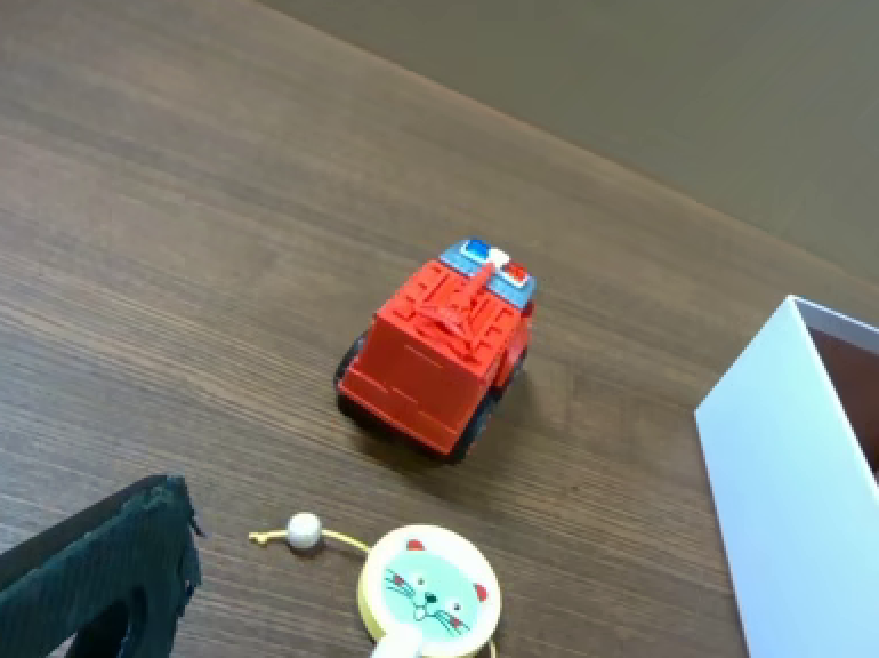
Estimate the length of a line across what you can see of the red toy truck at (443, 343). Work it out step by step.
Physical size ≈ 8.5 cm
Endpoints: (390, 431), (500, 252)
Size in pixels = √((500 - 390)² + (431 - 252)²) = 210 px
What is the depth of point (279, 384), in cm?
30.5
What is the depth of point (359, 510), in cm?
27.6
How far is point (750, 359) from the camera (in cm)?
37.3
